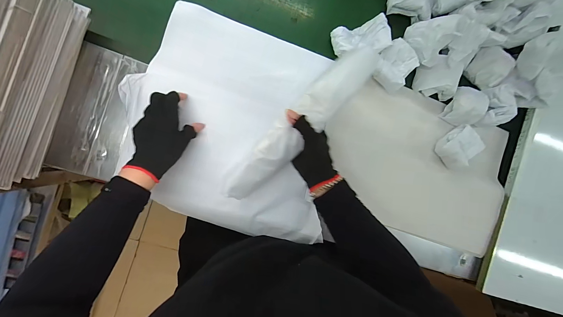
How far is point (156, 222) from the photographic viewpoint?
118.8 cm

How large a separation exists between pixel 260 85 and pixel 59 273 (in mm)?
450

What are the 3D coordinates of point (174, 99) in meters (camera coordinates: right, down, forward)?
(-0.188, -0.104, 0.428)

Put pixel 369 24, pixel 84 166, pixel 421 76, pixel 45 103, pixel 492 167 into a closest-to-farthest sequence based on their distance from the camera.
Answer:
pixel 45 103, pixel 84 166, pixel 369 24, pixel 421 76, pixel 492 167

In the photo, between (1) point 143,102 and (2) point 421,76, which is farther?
(2) point 421,76

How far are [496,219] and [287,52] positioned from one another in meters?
0.647

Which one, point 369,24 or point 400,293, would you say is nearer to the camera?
point 400,293

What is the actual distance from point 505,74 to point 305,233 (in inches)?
23.23

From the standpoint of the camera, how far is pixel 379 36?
497mm

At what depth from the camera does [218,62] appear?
520 mm

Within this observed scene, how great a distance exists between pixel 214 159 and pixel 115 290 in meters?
1.061

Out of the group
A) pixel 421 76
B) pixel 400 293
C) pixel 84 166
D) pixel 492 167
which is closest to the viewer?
pixel 400 293

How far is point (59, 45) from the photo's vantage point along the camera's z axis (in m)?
0.384

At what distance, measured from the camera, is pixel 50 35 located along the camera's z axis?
36.2cm

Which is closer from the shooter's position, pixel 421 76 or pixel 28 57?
pixel 28 57

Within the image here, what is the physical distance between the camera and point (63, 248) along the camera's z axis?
0.305m

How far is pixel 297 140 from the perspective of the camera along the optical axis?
410 millimetres

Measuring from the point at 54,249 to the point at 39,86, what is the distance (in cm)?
25.1

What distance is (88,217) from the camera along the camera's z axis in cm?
32.4

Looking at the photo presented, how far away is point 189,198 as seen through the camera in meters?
0.477

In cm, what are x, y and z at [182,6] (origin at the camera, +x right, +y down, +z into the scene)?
(-19.7, -30.3, 48.6)

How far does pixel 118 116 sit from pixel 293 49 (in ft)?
1.223

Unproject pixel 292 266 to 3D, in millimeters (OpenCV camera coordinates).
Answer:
(16, 158, 355)
